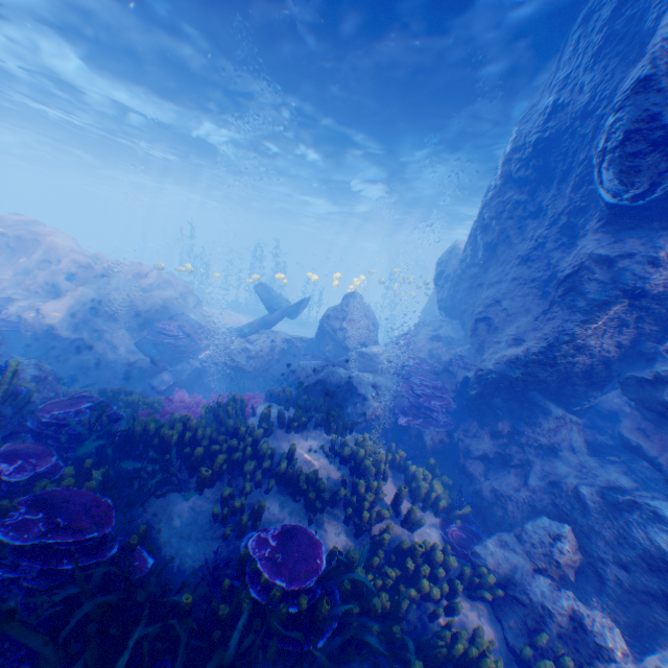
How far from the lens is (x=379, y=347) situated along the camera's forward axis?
43.8 ft

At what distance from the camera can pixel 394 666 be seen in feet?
14.2

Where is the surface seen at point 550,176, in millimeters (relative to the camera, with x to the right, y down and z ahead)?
(5952, -4317, 9180)

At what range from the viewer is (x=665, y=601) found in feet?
17.1

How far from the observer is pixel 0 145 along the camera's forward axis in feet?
123

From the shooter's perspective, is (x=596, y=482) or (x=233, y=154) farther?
(x=233, y=154)

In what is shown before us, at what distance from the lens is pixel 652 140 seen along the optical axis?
5176 millimetres

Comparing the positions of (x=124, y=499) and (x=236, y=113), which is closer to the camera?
(x=124, y=499)

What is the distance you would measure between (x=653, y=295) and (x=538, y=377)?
2.58 metres

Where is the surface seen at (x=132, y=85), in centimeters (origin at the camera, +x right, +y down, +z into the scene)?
(-971, -1197, 1606)

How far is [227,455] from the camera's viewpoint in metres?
6.46

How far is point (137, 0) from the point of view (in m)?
10.2

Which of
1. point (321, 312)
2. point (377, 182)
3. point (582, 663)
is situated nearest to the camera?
point (582, 663)

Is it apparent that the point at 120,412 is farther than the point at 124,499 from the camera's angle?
Yes

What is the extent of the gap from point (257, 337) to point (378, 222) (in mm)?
29407

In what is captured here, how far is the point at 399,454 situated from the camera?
27.0 ft

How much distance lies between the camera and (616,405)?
344 inches

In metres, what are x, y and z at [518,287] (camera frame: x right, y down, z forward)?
(5.47, -1.38, 9.92)

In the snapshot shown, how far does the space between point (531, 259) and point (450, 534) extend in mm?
7653

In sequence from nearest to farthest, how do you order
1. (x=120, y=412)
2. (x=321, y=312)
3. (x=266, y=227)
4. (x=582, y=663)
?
(x=582, y=663) < (x=120, y=412) < (x=321, y=312) < (x=266, y=227)

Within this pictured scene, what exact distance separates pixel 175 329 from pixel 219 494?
10.6 metres

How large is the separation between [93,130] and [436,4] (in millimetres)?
27272

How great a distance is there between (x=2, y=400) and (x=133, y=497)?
314cm
